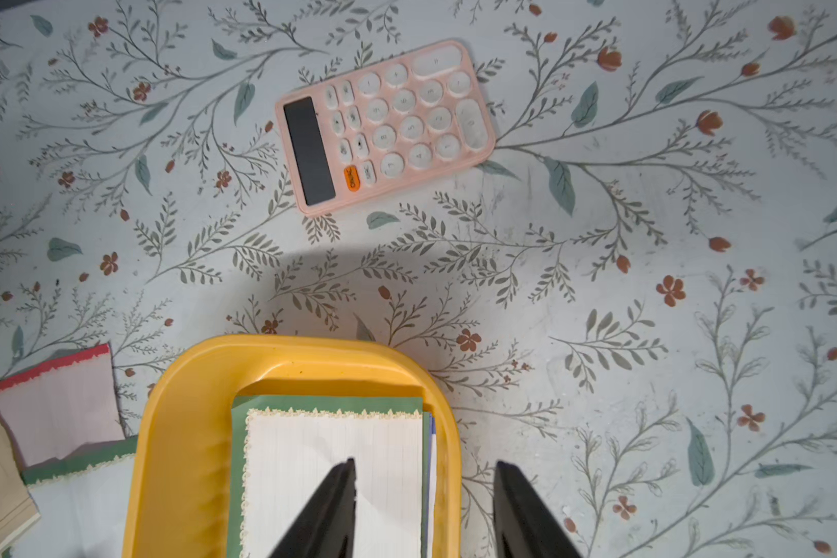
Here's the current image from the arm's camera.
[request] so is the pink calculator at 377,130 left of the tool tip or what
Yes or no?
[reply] Yes
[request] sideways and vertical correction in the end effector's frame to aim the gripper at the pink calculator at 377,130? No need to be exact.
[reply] Left 1 inch, then up 3 inches
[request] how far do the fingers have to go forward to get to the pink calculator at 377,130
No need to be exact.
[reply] 8 inches
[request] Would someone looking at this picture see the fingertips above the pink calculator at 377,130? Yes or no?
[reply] No
